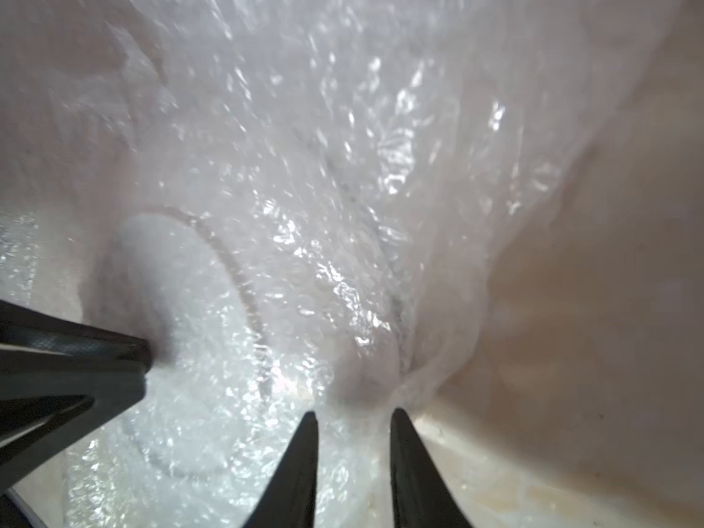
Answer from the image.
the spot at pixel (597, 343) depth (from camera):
9.2 centimetres
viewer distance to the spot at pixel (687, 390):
8.5 centimetres
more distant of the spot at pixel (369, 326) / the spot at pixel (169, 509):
the spot at pixel (169, 509)
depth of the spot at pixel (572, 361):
9.5 centimetres
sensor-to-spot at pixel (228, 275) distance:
11.8 centimetres
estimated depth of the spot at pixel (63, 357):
11.3 centimetres
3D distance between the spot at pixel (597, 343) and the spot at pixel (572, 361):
0.8 centimetres
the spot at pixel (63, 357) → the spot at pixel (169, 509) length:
9.8 centimetres
